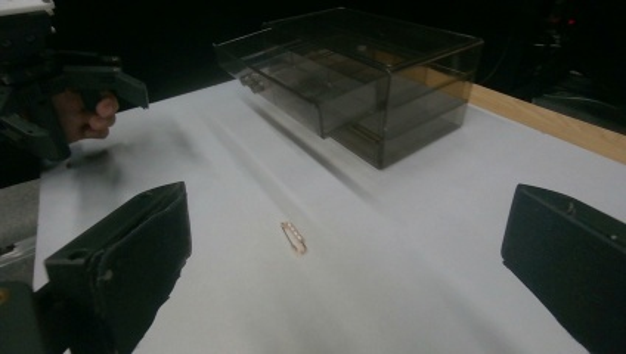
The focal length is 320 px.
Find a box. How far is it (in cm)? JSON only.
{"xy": [366, 74], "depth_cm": 28.7}
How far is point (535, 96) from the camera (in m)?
1.702
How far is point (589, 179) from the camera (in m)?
0.304
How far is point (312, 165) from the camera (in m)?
0.350
